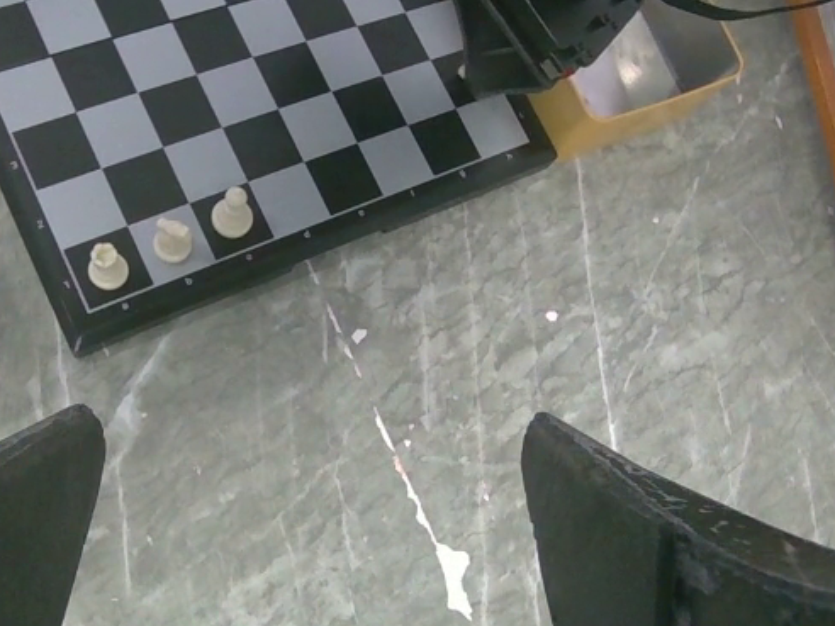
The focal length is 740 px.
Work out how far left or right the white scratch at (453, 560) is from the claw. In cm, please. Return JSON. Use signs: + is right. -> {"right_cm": 6.3}
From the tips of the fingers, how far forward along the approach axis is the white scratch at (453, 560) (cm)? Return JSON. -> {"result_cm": 6.5}
